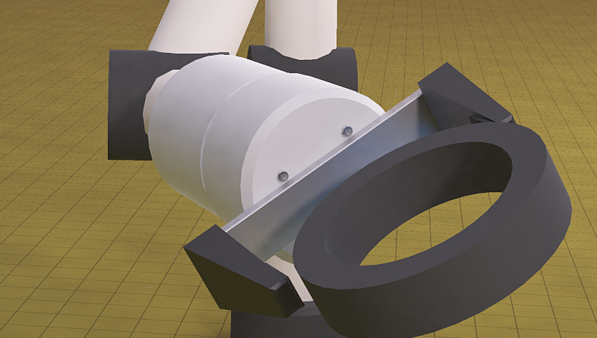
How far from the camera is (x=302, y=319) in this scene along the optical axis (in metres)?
0.94

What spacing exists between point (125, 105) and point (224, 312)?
287mm

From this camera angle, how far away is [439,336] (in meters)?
1.01

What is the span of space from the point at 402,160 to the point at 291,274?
1.175 feet

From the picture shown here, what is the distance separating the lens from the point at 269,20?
3.068 ft

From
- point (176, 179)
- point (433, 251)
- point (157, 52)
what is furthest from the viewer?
point (157, 52)

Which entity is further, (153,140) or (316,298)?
(153,140)

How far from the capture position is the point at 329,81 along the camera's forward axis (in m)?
0.92

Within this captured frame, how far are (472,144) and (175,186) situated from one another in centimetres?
19.5

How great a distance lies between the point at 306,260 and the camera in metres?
0.56

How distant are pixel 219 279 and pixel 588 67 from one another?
5.848 ft

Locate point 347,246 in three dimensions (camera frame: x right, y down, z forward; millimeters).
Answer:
(19, 30, 590)

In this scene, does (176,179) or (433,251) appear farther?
(176,179)

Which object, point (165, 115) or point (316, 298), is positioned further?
point (165, 115)

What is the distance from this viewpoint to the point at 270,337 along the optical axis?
941 mm

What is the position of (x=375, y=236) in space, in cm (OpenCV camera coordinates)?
(3.0, 2.7, 60.2)

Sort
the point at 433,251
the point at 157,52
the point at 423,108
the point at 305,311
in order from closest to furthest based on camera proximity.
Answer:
1. the point at 433,251
2. the point at 423,108
3. the point at 157,52
4. the point at 305,311

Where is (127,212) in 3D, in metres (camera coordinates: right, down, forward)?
(-0.147, 0.037, 1.307)

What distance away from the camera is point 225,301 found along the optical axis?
617 mm

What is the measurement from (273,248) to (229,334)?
1.212 ft

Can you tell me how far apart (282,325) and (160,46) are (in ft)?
0.69

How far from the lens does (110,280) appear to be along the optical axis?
1.10 m

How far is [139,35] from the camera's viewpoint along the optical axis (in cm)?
248.0
